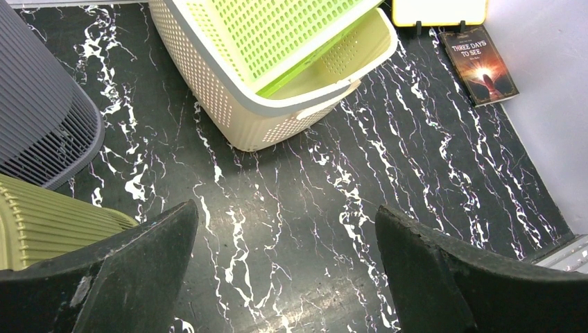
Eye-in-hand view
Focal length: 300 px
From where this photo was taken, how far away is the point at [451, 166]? Roughly 643 millimetres
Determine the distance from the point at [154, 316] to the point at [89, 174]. Roughly 428 millimetres
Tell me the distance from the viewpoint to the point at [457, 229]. Roughly 597 millimetres
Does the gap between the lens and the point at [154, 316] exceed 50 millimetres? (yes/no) Yes
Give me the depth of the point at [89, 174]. Roughly 443 millimetres
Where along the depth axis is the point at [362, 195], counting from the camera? Roughly 560 millimetres
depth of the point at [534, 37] Roughly 695 millimetres
